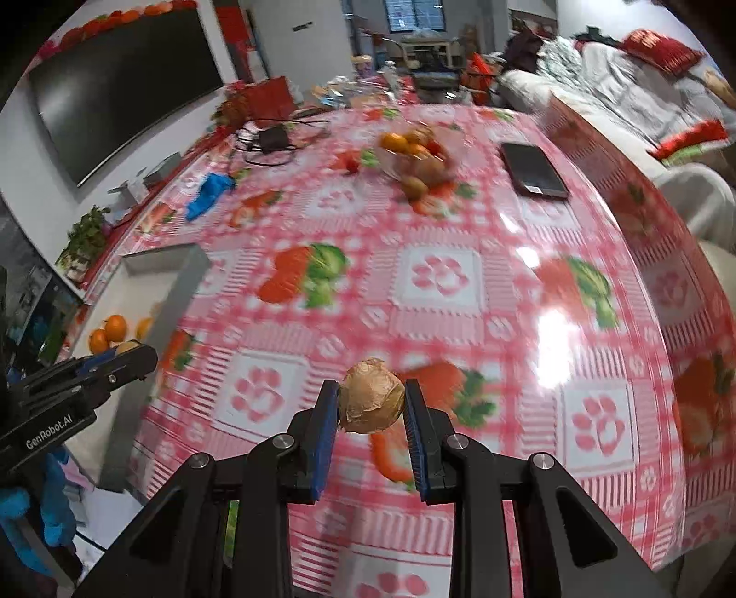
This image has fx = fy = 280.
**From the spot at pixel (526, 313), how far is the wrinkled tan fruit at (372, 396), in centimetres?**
Around 16.1 centimetres

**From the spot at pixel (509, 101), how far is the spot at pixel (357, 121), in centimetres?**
Around 201.7 centimetres

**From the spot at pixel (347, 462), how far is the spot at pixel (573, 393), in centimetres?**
Around 16.1 centimetres

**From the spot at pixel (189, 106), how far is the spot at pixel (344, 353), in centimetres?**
Around 284.6 centimetres

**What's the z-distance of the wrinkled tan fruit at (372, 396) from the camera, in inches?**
Around 3.9 inches

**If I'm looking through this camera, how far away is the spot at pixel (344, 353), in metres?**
Around 0.205 metres

